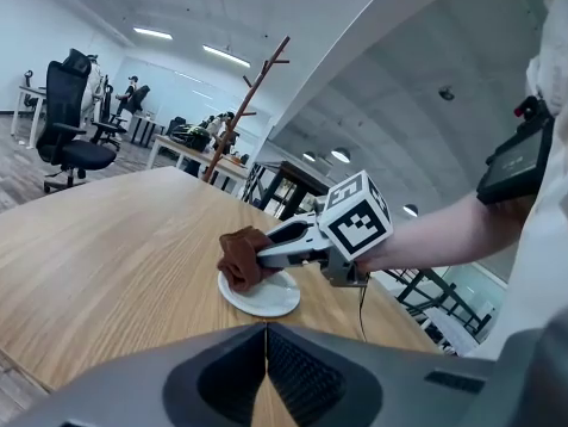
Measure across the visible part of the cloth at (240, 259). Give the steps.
Actual size ≈ 9.2 cm
Edges: (221, 271), (271, 241)
Size in the image = √((271 - 221)² + (271 - 241)²) = 58 px
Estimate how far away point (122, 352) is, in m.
0.114
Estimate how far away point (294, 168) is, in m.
0.881
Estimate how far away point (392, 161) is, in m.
4.498
